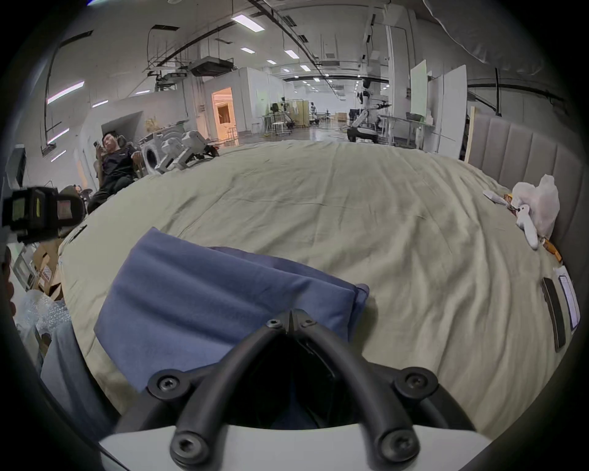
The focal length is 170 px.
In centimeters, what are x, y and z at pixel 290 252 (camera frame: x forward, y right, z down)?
(20.1, -0.5, 1.9)

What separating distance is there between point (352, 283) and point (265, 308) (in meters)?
0.09

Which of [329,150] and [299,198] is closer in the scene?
[299,198]

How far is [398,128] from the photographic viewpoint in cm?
363.9

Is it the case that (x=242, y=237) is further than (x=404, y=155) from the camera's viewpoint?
No

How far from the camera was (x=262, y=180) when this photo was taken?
0.39m

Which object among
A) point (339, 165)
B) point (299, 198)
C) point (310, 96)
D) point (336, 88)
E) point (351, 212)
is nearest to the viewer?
point (351, 212)

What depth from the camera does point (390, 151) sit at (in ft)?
2.13

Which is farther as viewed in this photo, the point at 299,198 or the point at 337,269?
the point at 299,198

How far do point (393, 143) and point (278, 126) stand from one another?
3431 millimetres

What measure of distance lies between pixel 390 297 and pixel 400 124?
17.598 ft

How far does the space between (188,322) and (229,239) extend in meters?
0.13

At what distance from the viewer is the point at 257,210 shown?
0.28 metres

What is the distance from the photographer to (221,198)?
33.3cm

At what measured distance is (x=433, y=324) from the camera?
0.371 feet

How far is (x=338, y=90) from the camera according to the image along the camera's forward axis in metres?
4.75

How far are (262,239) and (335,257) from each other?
0.09 meters

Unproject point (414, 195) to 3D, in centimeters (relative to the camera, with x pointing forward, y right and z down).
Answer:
(30.5, 25.3, -8.5)

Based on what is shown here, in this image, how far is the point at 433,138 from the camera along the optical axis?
2.33m

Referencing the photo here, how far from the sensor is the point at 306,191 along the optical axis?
0.33 meters

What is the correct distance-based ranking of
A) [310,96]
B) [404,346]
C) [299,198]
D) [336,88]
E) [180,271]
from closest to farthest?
1. [404,346]
2. [180,271]
3. [299,198]
4. [336,88]
5. [310,96]

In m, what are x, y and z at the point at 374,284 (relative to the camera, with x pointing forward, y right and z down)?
(0.158, 0.079, 0.048)

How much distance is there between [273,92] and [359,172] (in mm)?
7418
